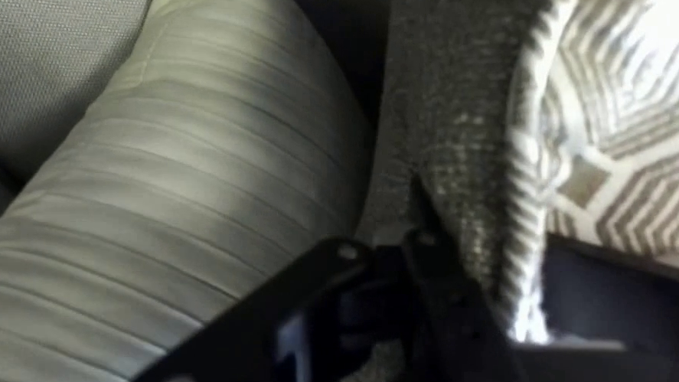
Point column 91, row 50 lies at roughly 27.3 centimeters from the camera.
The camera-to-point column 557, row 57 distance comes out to 11.3 centimeters.
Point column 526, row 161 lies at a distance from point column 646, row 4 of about 3.9 centimeters.
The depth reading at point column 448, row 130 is 12.7 centimeters.
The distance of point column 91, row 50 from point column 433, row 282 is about 23.4 centimeters.
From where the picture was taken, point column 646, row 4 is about 10.8 centimeters away.
